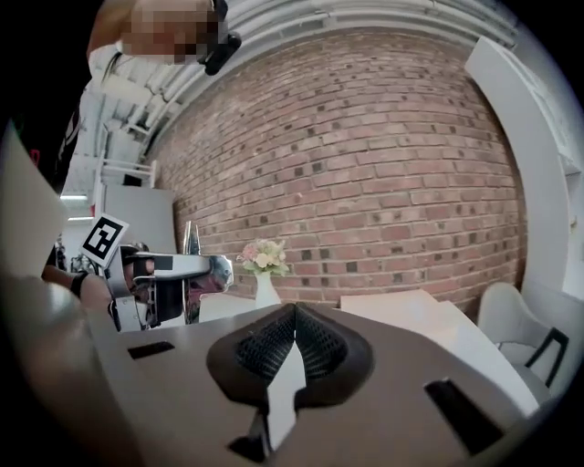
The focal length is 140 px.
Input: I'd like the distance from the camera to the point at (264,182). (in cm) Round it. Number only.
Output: 64
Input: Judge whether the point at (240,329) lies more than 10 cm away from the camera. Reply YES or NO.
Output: NO
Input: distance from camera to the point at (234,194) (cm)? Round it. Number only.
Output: 71
